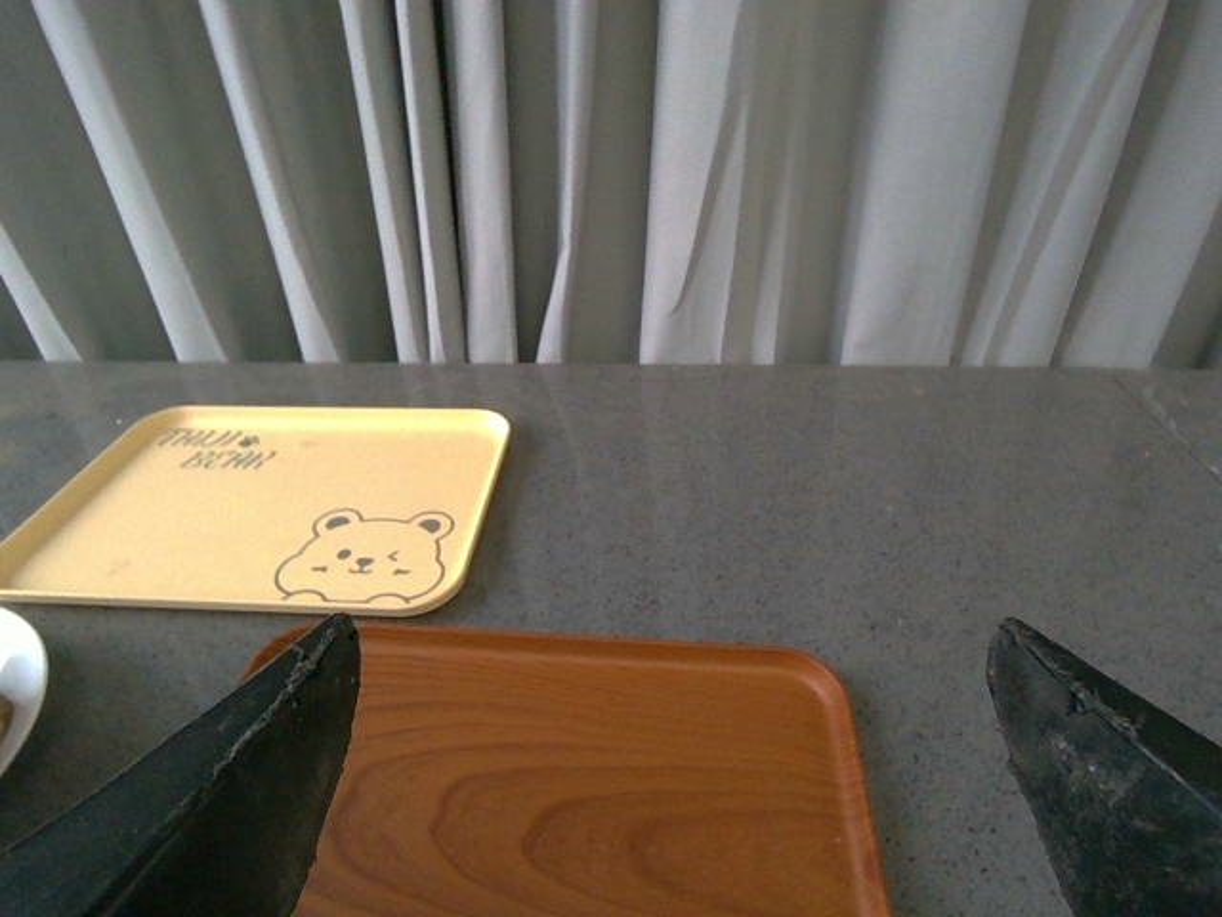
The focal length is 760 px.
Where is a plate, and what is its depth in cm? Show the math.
Location: (312, 511)
Endpoints: (41, 508), (484, 513)
Size in the image = √((484 − 41)² + (513 − 508)²) = 443 px
True size ≈ 31.0 cm
Distance from the camera = focal length × true size / size in the image = 760 × 31.0 / 443 = 53.2 cm
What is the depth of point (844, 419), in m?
0.622
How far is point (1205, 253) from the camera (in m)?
0.607
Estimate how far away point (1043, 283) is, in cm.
63.2
